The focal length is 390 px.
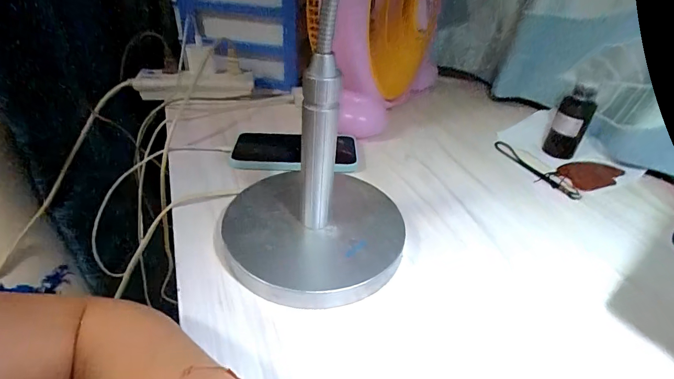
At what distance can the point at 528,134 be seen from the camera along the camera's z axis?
0.603 m

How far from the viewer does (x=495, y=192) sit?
1.595ft

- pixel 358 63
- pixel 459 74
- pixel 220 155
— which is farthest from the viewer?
pixel 459 74

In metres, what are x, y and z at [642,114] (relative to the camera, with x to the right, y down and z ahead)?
(0.409, -0.100, 0.523)

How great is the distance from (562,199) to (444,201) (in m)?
0.154

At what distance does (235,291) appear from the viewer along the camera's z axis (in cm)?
33.4

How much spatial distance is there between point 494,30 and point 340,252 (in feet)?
2.108

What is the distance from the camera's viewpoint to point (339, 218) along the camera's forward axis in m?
0.386

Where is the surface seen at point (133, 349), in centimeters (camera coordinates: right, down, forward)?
(-12.7, 10.0, 24.3)

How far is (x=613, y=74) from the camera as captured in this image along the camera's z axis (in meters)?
0.570

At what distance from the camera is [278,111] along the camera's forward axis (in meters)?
0.672

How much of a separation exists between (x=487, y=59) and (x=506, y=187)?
0.391 metres

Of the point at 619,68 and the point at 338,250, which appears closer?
the point at 338,250

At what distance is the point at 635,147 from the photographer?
1.765ft

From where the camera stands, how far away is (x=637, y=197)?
1.617 ft

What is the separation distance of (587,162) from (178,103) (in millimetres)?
640

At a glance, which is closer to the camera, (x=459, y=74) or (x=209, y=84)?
(x=209, y=84)

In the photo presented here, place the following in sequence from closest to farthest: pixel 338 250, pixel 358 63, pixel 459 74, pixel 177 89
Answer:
1. pixel 338 250
2. pixel 358 63
3. pixel 177 89
4. pixel 459 74

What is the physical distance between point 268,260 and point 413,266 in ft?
0.466

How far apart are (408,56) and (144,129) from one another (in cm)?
46.4

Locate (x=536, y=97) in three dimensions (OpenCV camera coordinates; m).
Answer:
(0.341, -0.158, 0.668)

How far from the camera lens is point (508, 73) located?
0.683 metres

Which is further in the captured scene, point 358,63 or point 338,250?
point 358,63
